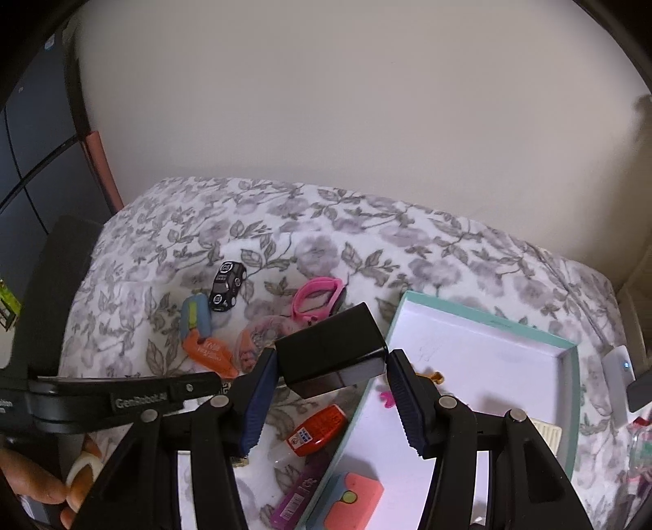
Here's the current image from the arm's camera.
### The point at (289, 141) is how far from the black box located at (330, 355)?
Approximately 488 millimeters.

### Give the depth of the teal tray located at (485, 322) relative to the camera.
Approximately 231 millimeters.

### What's the distance to the black box located at (330, 355) from the camera position?
Approximately 111 millimeters.

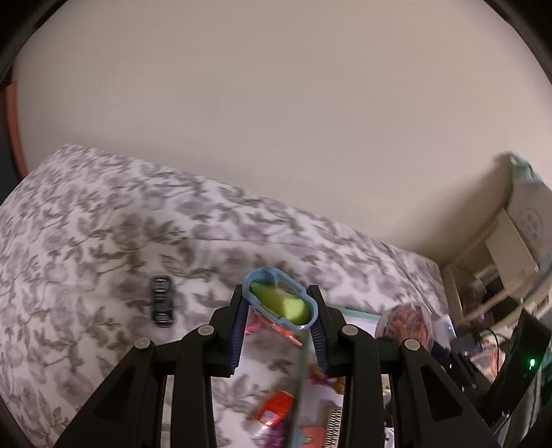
### The floral bedspread located at (104, 224) is how far from the point at (252, 133)?
Approximately 338 millimeters.

### Give the depth of the point at (255, 333) relative to the camera.
Approximately 274 millimeters.

### What's the distance to the floral bedspread located at (104, 224) from the camera position?
Approximately 297 millimeters.

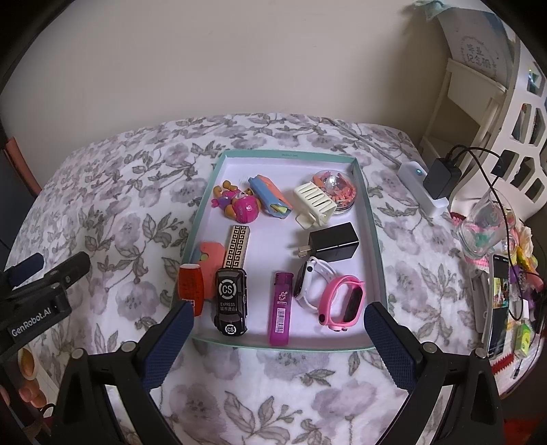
### The black toy car located at (231, 301) is how far from the black adapter located at (426, 187)?
Approximately 355 millimeters.

### Give the depth of the black toy car located at (231, 301) relative to the camera.
Approximately 196 millimeters.

### What's the distance to the black adapter located at (426, 187) from the camera position?
Approximately 293 millimeters.

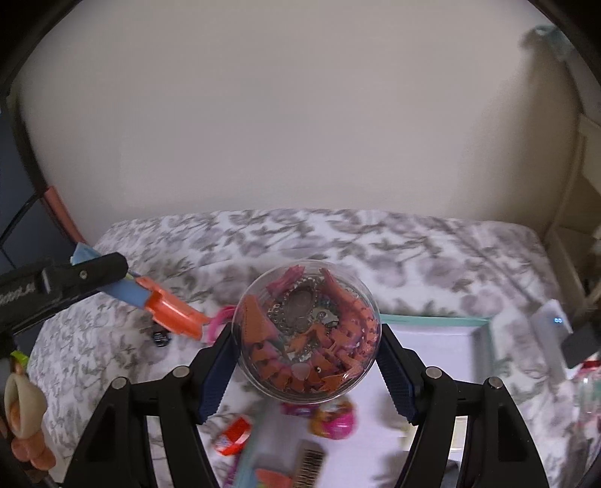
### The pink ball located at (334, 417) is how far from the teal-rimmed white tray located at (451, 338)?
Approximately 161 millimeters.

### Give the depth of the point at (448, 360) relative to the camera.
Approximately 205 millimeters.

### What's the distance to the teal-rimmed white tray located at (451, 338) from the camera position?
Approximately 221 millimeters.

